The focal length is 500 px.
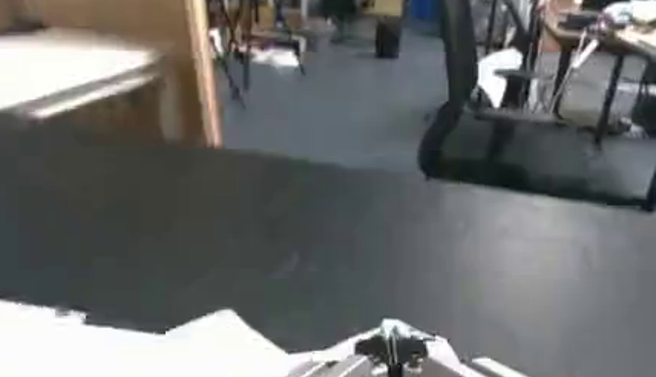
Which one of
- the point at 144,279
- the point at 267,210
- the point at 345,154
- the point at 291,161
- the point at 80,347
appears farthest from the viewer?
the point at 345,154

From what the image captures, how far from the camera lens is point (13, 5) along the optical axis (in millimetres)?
1551

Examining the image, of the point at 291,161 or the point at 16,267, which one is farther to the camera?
the point at 291,161

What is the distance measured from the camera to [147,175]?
0.569 m

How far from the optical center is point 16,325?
33.2 centimetres

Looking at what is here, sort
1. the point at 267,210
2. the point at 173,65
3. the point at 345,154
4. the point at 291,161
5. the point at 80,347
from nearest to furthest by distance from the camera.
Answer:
the point at 80,347, the point at 267,210, the point at 291,161, the point at 173,65, the point at 345,154

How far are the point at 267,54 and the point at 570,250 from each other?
461.8 centimetres

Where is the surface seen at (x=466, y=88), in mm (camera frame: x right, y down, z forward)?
(431, -309, 1542)

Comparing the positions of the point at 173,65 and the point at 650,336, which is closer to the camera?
the point at 650,336

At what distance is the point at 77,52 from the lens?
3.914ft

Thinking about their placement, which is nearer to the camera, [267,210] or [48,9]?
[267,210]

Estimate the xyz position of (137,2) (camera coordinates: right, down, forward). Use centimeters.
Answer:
(-53.1, -51.8, 147.6)

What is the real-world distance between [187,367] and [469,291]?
21.7 centimetres

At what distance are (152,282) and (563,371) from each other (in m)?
0.305

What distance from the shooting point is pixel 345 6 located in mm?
6092

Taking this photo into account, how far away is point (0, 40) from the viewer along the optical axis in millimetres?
1256

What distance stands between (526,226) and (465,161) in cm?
107.4

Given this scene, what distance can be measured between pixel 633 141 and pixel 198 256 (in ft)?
10.993

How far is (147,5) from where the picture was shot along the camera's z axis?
1473 millimetres

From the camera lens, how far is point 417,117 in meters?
3.572

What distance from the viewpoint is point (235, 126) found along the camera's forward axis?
10.610 feet

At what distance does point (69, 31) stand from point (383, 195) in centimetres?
126.1

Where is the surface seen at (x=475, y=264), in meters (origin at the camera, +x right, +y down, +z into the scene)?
(0.128, 0.065, 0.420)
